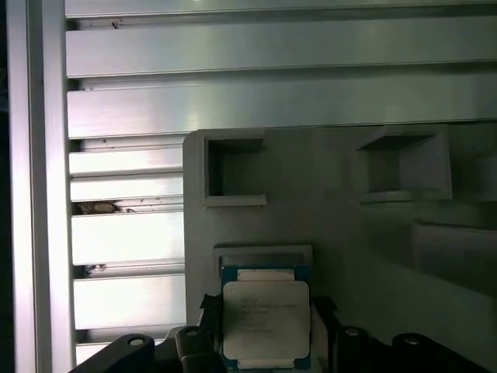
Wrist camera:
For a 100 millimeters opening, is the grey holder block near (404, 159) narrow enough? Yes
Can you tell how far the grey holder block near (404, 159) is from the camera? 184 millimeters
